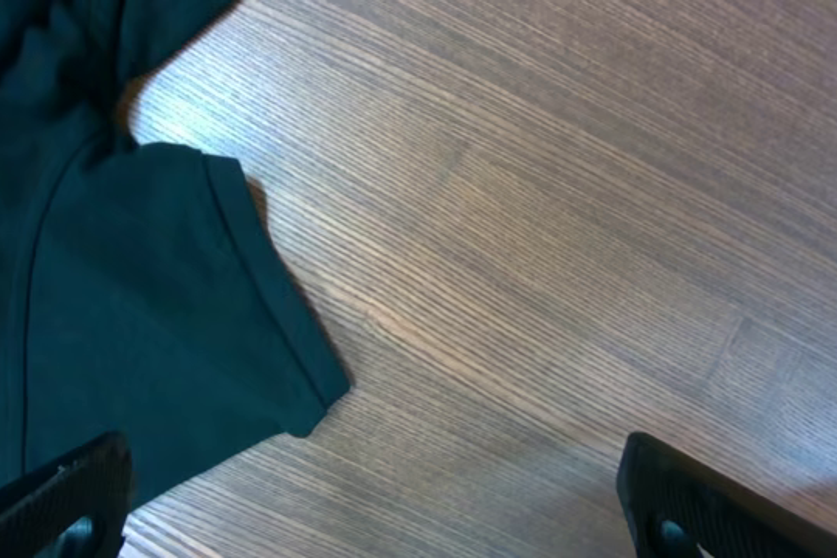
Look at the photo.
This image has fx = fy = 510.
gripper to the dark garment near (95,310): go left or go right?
left
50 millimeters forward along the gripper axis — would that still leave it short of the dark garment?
yes
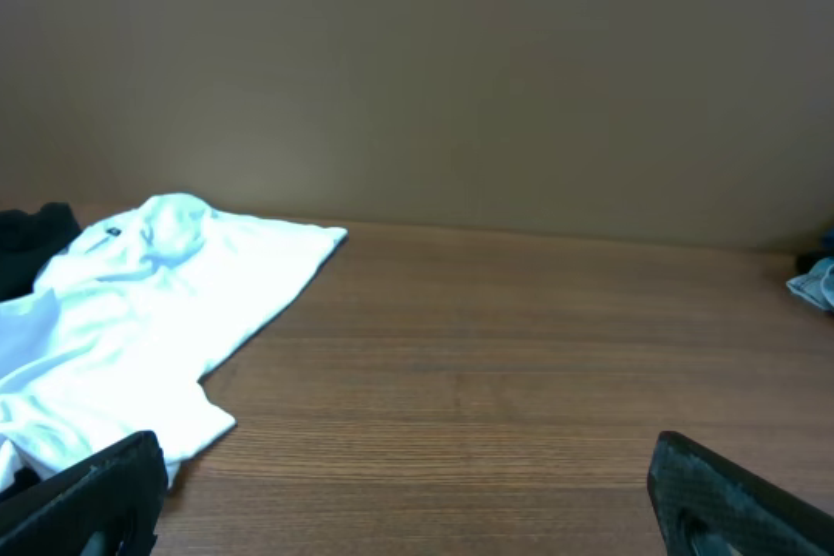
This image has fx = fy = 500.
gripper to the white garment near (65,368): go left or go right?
left
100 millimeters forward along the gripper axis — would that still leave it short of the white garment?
yes
